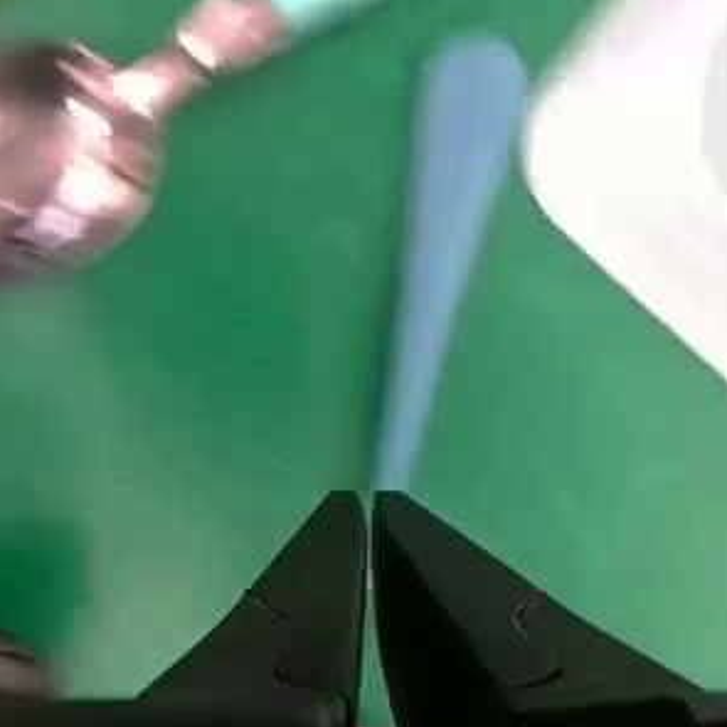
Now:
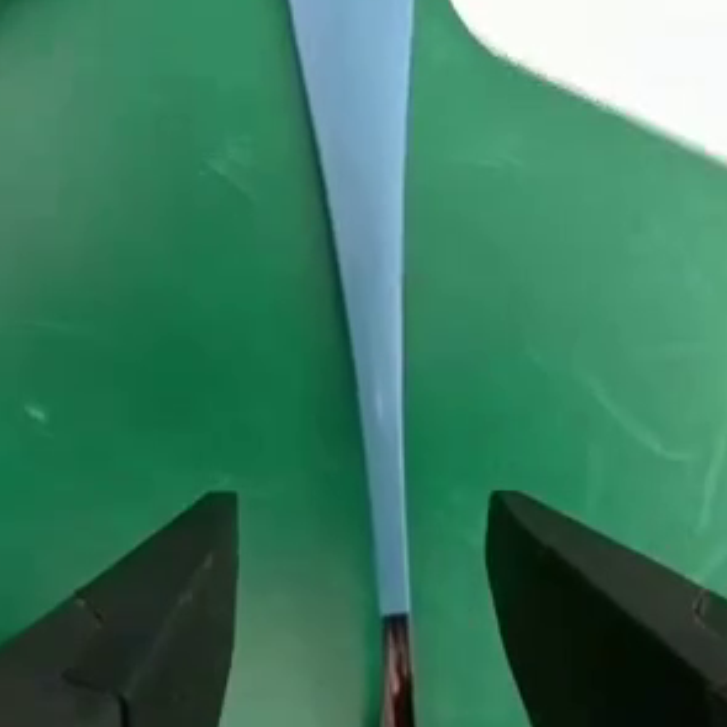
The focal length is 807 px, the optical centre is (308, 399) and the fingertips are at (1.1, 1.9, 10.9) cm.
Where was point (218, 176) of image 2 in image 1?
[333, 240]
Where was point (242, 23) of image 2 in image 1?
[382, 141]
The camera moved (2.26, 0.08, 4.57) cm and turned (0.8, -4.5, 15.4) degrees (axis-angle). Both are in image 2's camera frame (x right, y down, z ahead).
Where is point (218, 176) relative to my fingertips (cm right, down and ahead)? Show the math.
Match in image 1: (333, 240)
Lens distortion: small
Corrected for the turn = (333, 240) rotated by (-0.8, 4.5, -15.4) degrees = (354, 242)
Shift in x = 354 - 218 = 136 px
Pixels from centre = 354 - 308 = 46 px
Depth = (focal length * move right - pixels from centre * move ahead) / shift = (807 * 2.26 - 46 * 4.57) / 136 = (1823.82 - 210.22) / 136 = 1613.6 / 136 = 11.9 cm
Right of the camera = (x - centre x) * depth / focal length = (218 - 308) * 11.9 / 807 = -1.3 cm
Down from the camera = (y - centre y) * depth / focal length = (176 - 399) * 11.9 / 807 = -3.3 cm
From the fingertips = (right, down, depth) - fingertips = (-1.3, -3.3, 11.9) - (1.1, 1.9, 10.9) = (-2.4, -5.2, 1.0) cm
Between the fingers? no
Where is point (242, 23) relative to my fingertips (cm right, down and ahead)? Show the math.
Match in image 1: (382, 141)
Lens distortion: small
Corrected for the turn = (382, 141) rotated by (-0.8, 4.5, -15.4) degrees = (375, 133)
Shift in x = 375 - 242 = 133 px
Pixels from centre = 375 - 308 = 67 px
Depth = (focal length * move right - pixels from centre * move ahead) / shift = (807 * 2.26 - 67 * 4.57) / 133 = (1823.82 - 306.19) / 133 = 1517.63 / 133 = 11.4 cm
Right of the camera = (x - centre x) * depth / focal length = (242 - 308) * 11.4 / 807 = -0.9 cm
Down from the camera = (y - centre y) * depth / focal length = (23 - 399) * 11.4 / 807 = -5.3 cm
From the fingertips = (right, down, depth) - fingertips = (-0.9, -5.3, 11.4) - (1.1, 1.9, 10.9) = (-2.0, -7.2, 0.5) cm
Between the fingers? no
